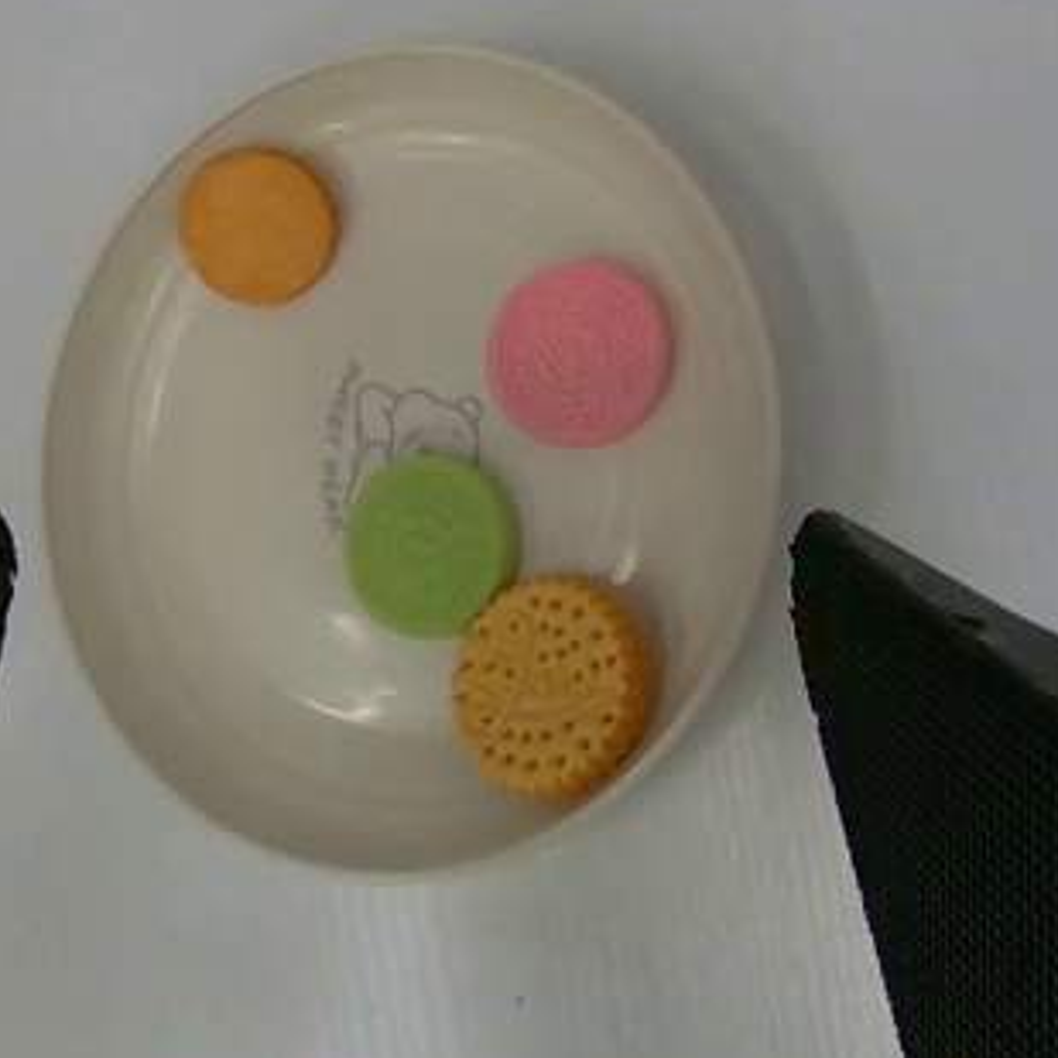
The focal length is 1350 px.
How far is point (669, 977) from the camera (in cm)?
29.2
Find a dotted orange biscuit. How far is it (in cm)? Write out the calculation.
Pixel: (556, 665)
Edge pixels: (554, 580), (554, 796)
Size in pixels = 796 - 580 = 216 px
Real size: about 4.6 cm
Depth = focal length * real size / size in pixels = 1350 * 4.6 / 216 = 28.7 cm
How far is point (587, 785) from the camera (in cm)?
28.4
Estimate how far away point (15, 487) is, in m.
0.40
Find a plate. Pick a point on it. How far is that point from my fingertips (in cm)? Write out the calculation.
Where the fingertips would meet: at (390, 532), depth: about 14.9 cm
Plate: at (213, 433), depth: about 35.9 cm
Forward = object depth - fingertip depth = 35.9 - 14.9 = 21.0 cm
Right of the fingertips: about -5.2 cm
Down from the fingertips: about 0.2 cm
Distance = sqrt(forward^2 + right^2 + down^2) = sqrt(21.0^2 + (-5.2)^2 + 0.2^2) = 21.6 cm
